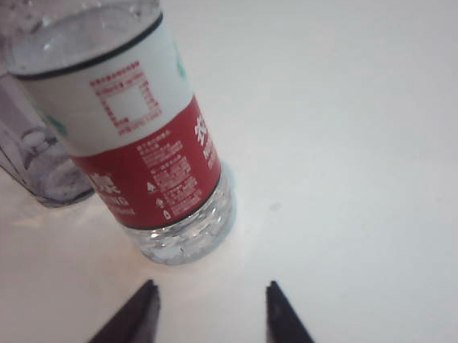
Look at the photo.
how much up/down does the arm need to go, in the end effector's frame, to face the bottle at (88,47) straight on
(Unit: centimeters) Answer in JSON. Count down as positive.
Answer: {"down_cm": -4.8}
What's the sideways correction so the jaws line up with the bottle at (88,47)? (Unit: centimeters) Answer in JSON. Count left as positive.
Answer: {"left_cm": 4.5}
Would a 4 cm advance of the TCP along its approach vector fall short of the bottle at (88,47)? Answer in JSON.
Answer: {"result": true}
